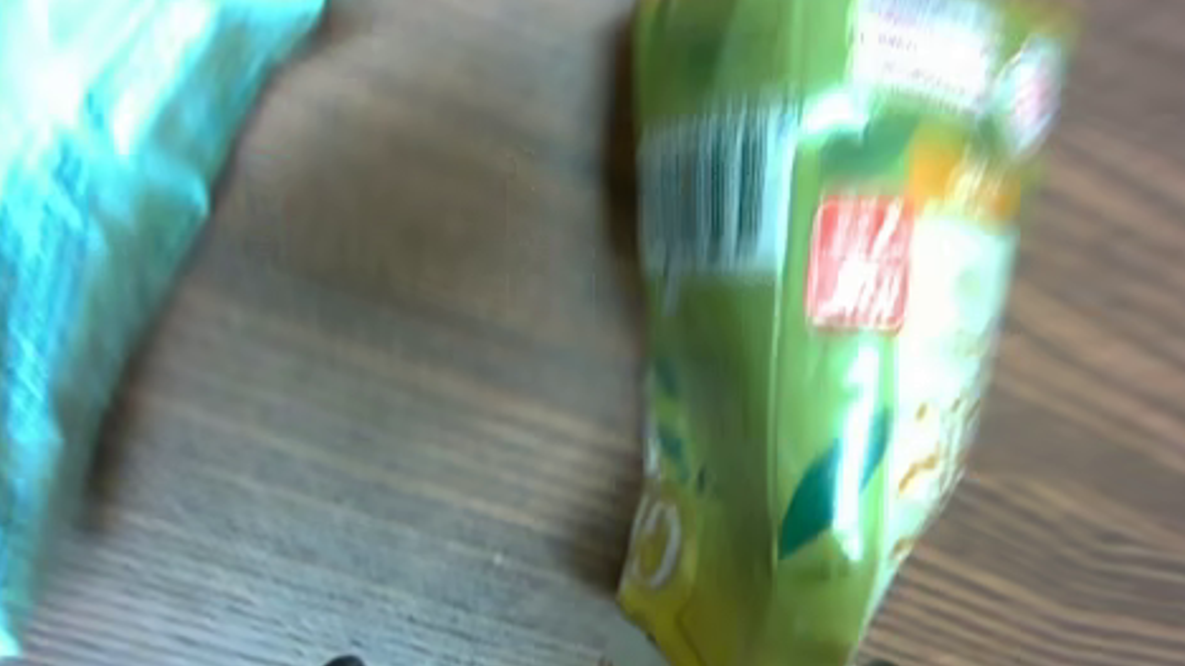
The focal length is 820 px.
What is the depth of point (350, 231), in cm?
14.4
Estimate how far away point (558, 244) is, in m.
0.15
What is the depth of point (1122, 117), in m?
0.16
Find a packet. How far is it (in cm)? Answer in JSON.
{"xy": [849, 69], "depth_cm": 9.5}
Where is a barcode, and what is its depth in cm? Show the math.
Pixel: (712, 163)
Endpoints: (717, 113), (720, 273)
Span in pixels = sqrt((720 - 717)^2 + (273 - 113)^2) = 160 px
Actual span ≈ 2.0 cm
Depth = focal length * actual span / span in pixels = 820 * 2.0 / 160 = 10.2 cm
